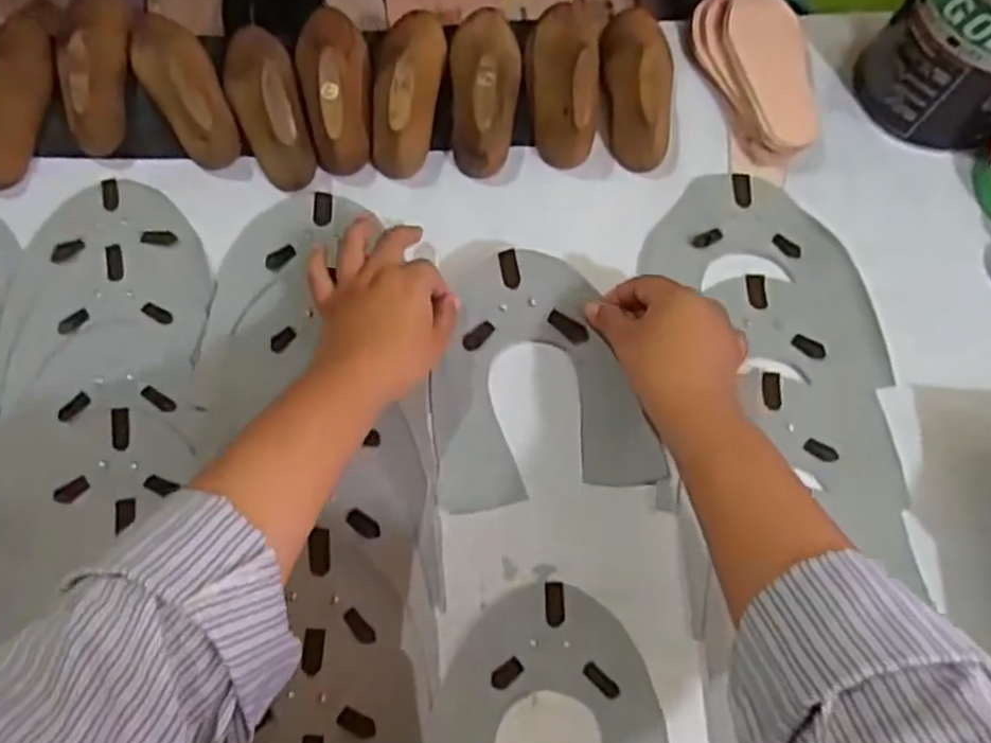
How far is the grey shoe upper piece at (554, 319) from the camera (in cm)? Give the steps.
Edge pixels: (510, 248), (510, 504)
Actual size: about 16.5 cm
Size in the image = 504 - 248 = 256 px
Focal length: about 770 px
Depth = focal length * actual size / size in the image = 770 * 16.5 / 256 = 49.6 cm
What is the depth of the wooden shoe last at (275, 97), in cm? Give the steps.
Edge pixels: (246, 25), (289, 191)
Actual size: about 12.1 cm
Size in the image = sqrt((289 - 246)^2 + (191 - 25)^2) = 171 px
Depth = focal length * actual size / size in the image = 770 * 12.1 / 171 = 54.5 cm
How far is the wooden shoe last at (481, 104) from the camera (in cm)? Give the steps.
Edge pixels: (483, 8), (489, 177)
Actual size: about 12.0 cm
Size in the image = sqrt((489 - 483)^2 + (177 - 8)^2) = 169 px
Depth = focal length * actual size / size in the image = 770 * 12.0 / 169 = 54.7 cm
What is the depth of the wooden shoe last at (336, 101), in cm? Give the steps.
Edge pixels: (332, 7), (332, 174)
Actual size: about 11.8 cm
Size in the image = 174 - 7 = 167 px
Depth = focal length * actual size / size in the image = 770 * 11.8 / 167 = 54.4 cm
